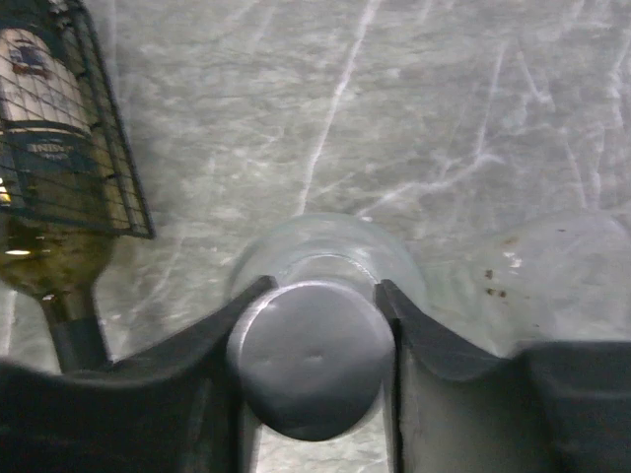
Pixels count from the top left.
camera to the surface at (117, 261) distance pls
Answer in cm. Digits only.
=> 33.0
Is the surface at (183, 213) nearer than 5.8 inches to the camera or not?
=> no
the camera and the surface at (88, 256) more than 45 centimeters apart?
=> no
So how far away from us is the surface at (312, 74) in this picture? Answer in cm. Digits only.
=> 33.7
